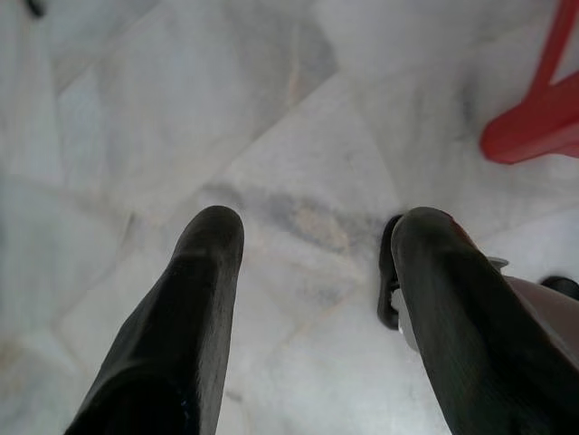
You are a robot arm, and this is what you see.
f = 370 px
At what distance from the camera does point (524, 213) appear? Use mm. A rough figure will do. Tell me briefly.
Answer: I'd estimate 620 millimetres.
Estimate the distance between the camera and point (445, 112). Use mm. A rough figure will do. Tell me briefly.
Answer: That's 632 millimetres.
What's the depth of point (41, 220) in this frame? Use mm. A rough figure will do. Tell me briefly.
Answer: The camera is 774 millimetres from point (41, 220).
Is point (491, 138) or point (52, 336) the nearer one? Tell me briefly.
Answer: Closer: point (491, 138)
